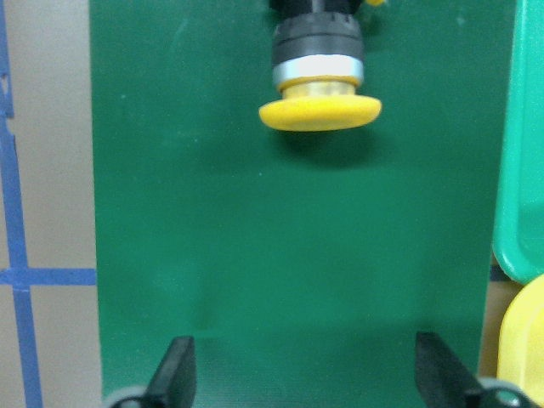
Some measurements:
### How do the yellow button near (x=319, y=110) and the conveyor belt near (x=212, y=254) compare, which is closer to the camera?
yellow button

